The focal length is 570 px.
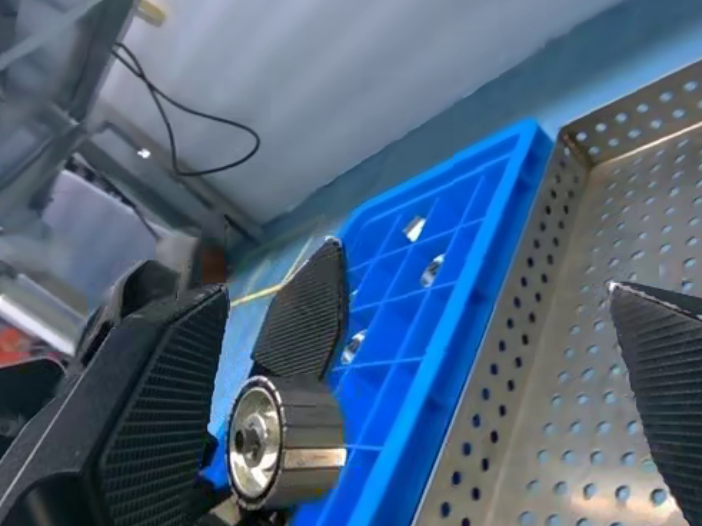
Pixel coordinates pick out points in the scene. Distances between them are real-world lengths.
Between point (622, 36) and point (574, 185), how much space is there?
0.617 ft

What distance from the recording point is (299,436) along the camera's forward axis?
0.173 meters

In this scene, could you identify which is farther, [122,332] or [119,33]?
[119,33]

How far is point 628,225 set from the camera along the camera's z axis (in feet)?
1.098

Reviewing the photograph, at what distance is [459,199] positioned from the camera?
0.455 meters

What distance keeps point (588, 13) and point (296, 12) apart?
35.9 cm

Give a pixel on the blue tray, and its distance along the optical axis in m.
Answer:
(455, 230), 0.420 m

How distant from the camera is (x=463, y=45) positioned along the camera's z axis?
641mm

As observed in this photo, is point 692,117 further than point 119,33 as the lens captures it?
No

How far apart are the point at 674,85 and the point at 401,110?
0.460 metres

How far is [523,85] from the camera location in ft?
1.876

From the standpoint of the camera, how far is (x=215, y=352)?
101mm

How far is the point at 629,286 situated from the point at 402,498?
0.194 m

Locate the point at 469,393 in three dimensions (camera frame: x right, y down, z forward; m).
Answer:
(0.060, 0.066, 0.289)

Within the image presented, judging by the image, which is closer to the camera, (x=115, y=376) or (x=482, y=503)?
(x=115, y=376)

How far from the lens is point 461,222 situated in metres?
0.420

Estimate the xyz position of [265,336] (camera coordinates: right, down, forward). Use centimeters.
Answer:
(-3.1, 2.6, 20.4)

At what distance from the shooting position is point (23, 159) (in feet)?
2.632
